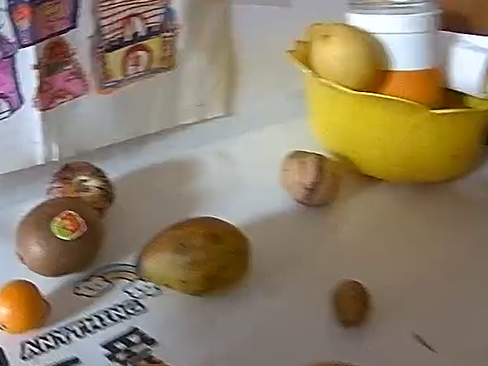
Prompt: What's the grasp width for the green-brown mango at x=195, y=256 in millimeters? Number only.
Response: 68

Prompt: Report the depth value at the sticker at x=63, y=230. Answer in millimeters. Number only.
Response: 386

Prompt: Confirm or deny: the walnut-like fruit at x=308, y=177 is wider than 37mm. Yes or no?
Response: Yes.

Prompt: Length of the straight line joining the small brown fruit at x=351, y=302 and the yellow bowl at x=392, y=131 in millimeters? Number only.
Response: 165

Prompt: Nearer to camera: the white jar at x=392, y=26, or the small brown fruit at x=351, y=302?
Response: small brown fruit

Prompt: Can you tell how far the striped round fruit at x=80, y=183 is from the camera in millimeters? Number only.
Response: 441

